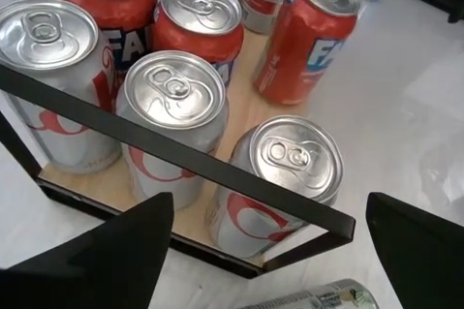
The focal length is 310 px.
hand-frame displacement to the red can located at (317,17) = right 5.0 centimetres, up 7.0 centimetres, forward 16.6 centimetres
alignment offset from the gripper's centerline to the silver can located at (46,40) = left 11.3 centimetres, up 5.4 centimetres
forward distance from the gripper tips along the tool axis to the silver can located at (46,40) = 7.8 centimetres
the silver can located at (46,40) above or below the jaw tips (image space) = above
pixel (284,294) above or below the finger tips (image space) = below
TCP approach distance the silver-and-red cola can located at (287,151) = 6.3 centimetres
